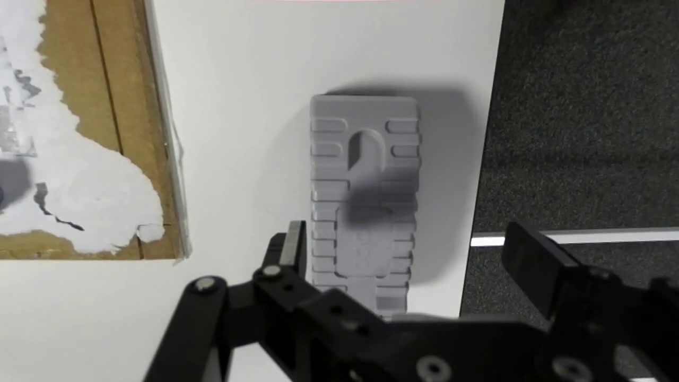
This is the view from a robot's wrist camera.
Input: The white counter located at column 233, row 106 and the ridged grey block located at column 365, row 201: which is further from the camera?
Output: The white counter.
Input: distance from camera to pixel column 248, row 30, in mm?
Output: 200 mm.
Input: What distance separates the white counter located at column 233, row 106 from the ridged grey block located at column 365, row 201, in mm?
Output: 100 mm.
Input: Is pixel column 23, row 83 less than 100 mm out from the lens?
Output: No.
